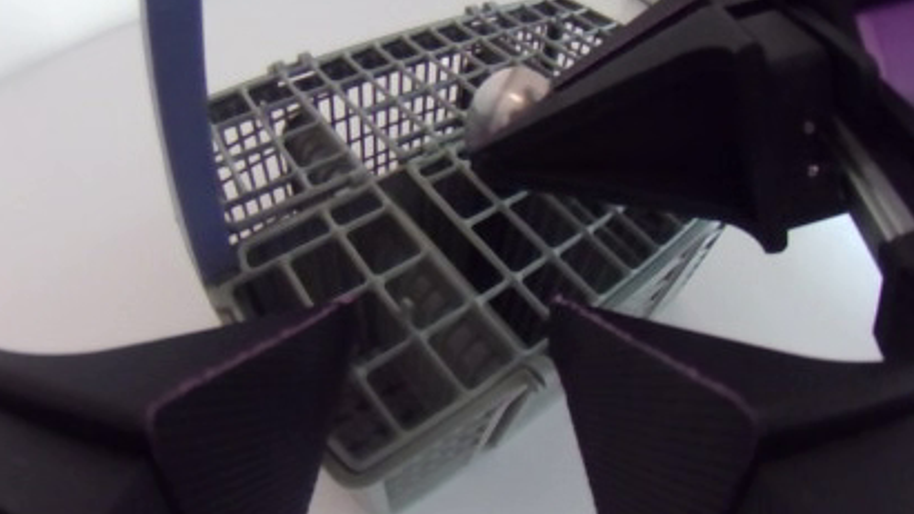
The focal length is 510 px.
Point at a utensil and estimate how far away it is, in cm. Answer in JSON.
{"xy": [503, 94], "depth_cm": 14.4}
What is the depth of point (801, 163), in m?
0.092
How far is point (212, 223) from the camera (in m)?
0.109
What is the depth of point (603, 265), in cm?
13.9
